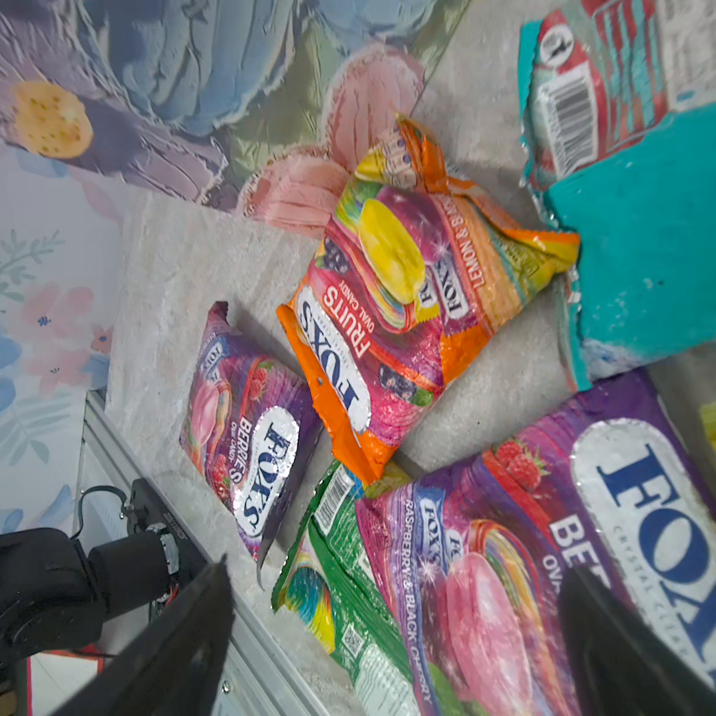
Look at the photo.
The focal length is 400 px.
Which way, right or left, would I slide the gripper in a photo edit to move it away from the purple packet at (250, 431)?
=> Right.
If the gripper slid straight sideways into the purple packet at (250, 431), which side of the purple packet at (250, 431), as the camera sees it, would not take the hit, right or left?
=> Left.
